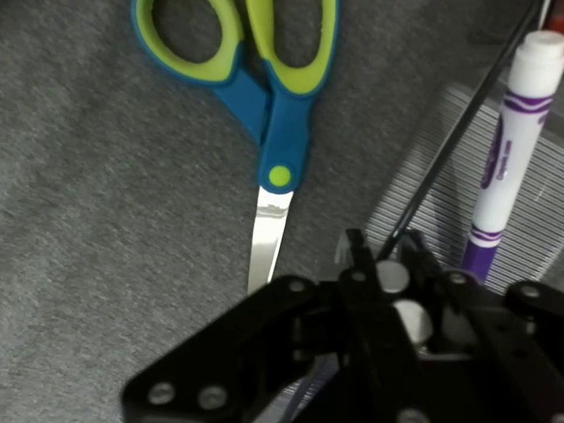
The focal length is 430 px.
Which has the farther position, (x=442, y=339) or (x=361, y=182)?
(x=361, y=182)

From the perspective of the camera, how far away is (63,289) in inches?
9.03

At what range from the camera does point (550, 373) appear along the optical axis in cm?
7.7

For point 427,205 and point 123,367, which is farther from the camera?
point 123,367

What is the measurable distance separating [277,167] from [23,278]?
14.2 centimetres

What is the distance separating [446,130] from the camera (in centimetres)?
20.6

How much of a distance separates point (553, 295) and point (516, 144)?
0.198ft

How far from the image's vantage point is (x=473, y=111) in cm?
19.7

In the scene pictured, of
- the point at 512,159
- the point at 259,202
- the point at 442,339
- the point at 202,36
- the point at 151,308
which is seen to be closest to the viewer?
the point at 442,339

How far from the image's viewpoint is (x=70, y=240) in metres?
0.220

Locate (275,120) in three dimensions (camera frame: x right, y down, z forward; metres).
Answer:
(-0.003, -0.040, 0.191)

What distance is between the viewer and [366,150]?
0.209m

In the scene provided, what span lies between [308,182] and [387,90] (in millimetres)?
57

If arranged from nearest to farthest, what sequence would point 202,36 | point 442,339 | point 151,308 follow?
point 442,339 → point 202,36 → point 151,308

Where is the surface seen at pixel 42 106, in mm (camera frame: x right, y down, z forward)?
(-104, -46, 196)

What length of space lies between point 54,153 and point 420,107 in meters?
0.171

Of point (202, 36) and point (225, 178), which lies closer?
point (202, 36)

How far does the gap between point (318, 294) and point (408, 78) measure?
12.4 centimetres

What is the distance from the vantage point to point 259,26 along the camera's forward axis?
0.176m

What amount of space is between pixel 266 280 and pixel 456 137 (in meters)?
0.121

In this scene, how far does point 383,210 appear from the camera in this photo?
22.1 centimetres

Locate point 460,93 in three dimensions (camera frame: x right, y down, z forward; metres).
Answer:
(0.085, -0.056, 0.200)

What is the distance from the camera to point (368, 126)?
0.204 metres
